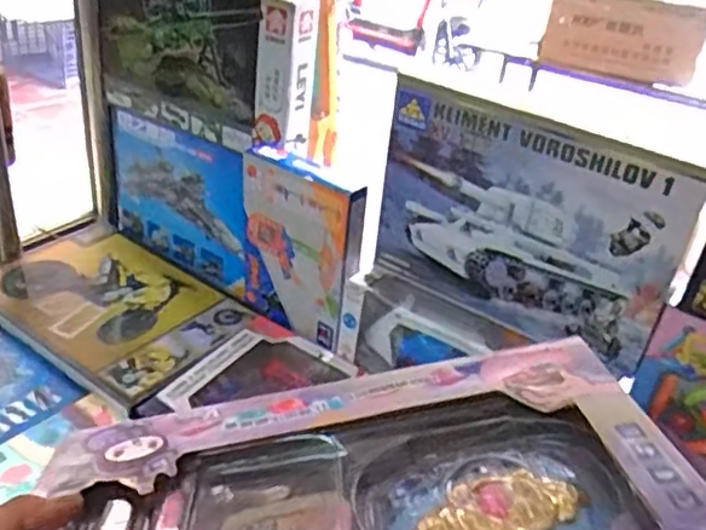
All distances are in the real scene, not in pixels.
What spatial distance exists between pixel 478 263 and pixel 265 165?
1.254 feet

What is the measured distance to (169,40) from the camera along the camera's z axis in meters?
1.351

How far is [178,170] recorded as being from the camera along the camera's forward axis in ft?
4.813

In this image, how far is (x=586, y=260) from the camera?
3.413 feet

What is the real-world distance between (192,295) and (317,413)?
102.5 cm

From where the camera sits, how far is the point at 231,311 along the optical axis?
1.381 m

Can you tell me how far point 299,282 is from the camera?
1.300 m

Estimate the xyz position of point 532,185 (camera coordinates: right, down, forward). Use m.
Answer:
(0.253, -0.111, 1.040)

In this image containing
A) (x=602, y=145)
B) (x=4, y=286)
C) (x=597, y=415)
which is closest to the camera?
(x=597, y=415)

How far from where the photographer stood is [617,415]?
378 mm

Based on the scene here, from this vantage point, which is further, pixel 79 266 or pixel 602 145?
pixel 79 266

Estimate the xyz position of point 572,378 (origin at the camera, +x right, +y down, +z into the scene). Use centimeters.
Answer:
(12.5, 6.4, 41.7)

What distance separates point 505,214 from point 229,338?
54.7cm

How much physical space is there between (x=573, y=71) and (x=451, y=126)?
5.250 feet

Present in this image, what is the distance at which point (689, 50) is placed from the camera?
7.623 ft

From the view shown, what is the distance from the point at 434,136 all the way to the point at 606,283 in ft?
1.076

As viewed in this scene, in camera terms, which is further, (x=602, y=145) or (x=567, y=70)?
(x=567, y=70)

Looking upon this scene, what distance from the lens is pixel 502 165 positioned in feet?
3.471

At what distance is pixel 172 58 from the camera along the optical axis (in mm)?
1355

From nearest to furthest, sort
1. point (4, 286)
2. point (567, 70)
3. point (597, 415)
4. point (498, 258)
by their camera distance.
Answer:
point (597, 415)
point (498, 258)
point (4, 286)
point (567, 70)

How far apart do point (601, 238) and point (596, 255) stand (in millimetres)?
27

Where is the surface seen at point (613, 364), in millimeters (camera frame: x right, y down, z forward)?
(382, 147, 1077)

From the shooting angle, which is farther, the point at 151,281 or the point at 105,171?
the point at 105,171
